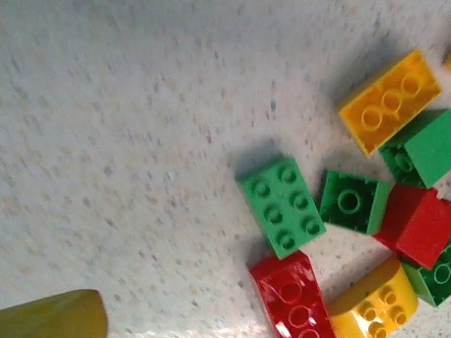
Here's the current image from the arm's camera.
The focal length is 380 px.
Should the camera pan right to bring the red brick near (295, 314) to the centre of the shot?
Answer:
yes
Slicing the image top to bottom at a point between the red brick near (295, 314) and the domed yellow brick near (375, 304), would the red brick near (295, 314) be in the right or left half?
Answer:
left
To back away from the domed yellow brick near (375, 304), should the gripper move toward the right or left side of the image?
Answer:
left
